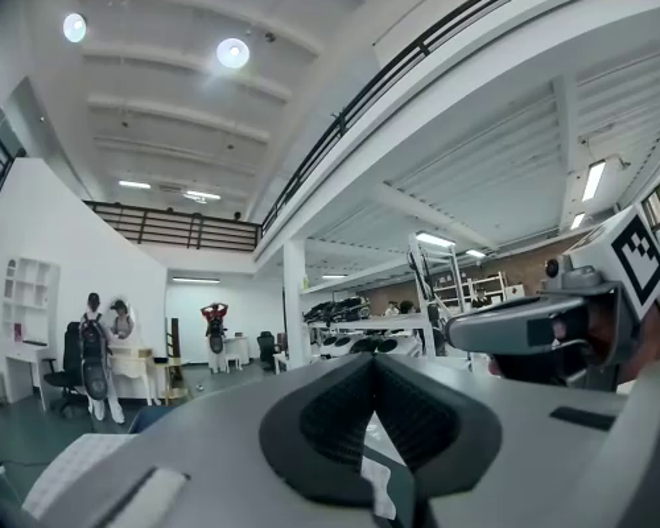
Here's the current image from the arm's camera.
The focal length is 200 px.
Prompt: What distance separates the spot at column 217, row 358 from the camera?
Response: 14.1 ft

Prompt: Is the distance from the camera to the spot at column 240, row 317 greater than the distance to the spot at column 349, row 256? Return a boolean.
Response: true

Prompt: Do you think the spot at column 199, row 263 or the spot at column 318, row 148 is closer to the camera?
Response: the spot at column 318, row 148

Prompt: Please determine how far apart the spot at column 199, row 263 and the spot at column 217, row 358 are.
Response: 7.3 ft

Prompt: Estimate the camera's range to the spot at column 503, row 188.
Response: 6.6 ft

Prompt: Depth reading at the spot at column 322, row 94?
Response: 10.1 ft

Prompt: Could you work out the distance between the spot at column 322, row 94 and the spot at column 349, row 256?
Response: 11.1 ft

